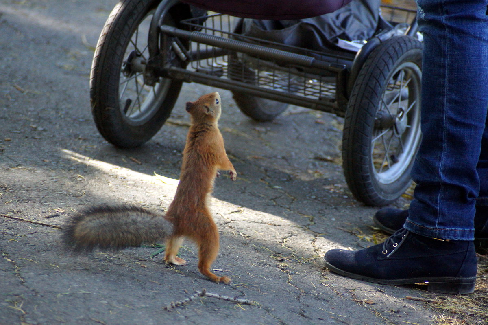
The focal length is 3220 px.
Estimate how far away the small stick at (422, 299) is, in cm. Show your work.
Endpoints: (405, 297), (439, 302)
Actual span ≈ 6.2 cm
Apparent span = √((439 - 405)² + (302 - 297)²) = 34 px
Distance from the camera = focal length · actual span / apparent span = 3220 · 6.2 / 34 = 587.2 cm
